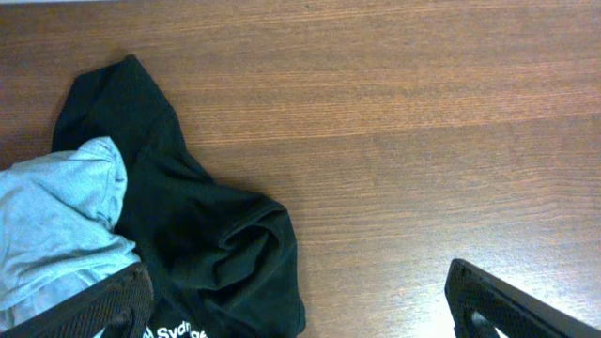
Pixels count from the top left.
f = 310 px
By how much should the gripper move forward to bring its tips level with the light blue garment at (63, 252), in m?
About 0.112 metres along the axis.
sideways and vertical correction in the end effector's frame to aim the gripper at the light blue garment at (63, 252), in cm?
You'd move 18.5 centimetres to the left and 9.0 centimetres down.
